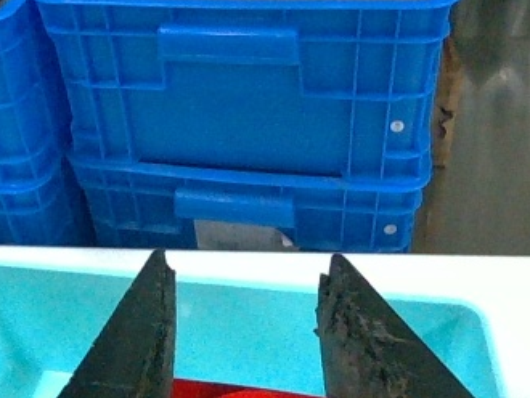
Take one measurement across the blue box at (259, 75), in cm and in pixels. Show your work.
Physical size ≈ 31.9 cm
Opposite edges: (73, 138), (448, 13)
Size in pixels = √((448 - 73)² + (138 - 13)²) = 395 px
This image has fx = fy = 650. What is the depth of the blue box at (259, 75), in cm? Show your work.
Distance = focal length × physical size / size in pixels = 650 × 31.9 / 395 = 52.5 cm
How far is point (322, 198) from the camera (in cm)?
54.2
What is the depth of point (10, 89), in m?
0.511
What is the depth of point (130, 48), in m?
0.505
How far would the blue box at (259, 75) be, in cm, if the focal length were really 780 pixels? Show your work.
Distance = focal length × physical size / size in pixels = 780 × 31.9 / 395 = 63.0 cm
